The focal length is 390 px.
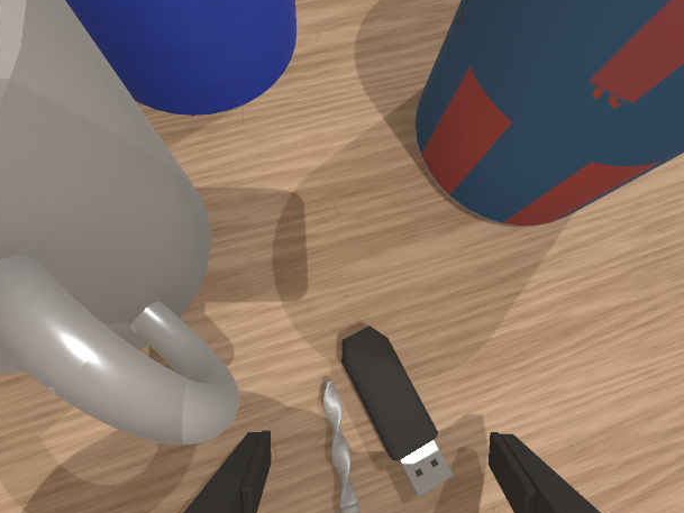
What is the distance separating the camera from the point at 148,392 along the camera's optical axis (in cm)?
5.3

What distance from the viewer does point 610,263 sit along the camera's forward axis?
14.1cm

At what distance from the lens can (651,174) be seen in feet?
0.497

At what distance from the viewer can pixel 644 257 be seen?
0.467 ft

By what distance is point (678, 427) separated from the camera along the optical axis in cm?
12.8

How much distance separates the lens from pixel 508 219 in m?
0.132

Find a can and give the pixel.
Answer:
(559, 97)

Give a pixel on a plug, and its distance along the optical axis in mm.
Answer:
(394, 408), 113 mm

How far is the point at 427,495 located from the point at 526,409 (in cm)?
4.2

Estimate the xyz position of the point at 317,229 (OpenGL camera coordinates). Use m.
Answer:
(-0.009, 0.009, -0.135)

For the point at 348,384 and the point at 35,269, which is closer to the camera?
the point at 35,269

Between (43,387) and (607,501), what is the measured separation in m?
0.177

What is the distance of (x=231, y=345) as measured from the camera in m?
0.124

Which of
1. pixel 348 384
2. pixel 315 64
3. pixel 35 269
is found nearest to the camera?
pixel 35 269

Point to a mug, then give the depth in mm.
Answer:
(90,232), 66 mm

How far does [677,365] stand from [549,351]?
4.6 centimetres

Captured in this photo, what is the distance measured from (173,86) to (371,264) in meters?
0.088

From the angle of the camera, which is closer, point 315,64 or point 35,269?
point 35,269

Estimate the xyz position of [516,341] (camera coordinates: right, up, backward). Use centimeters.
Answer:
(5.9, -2.9, -13.1)

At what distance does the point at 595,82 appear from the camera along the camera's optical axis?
0.242ft
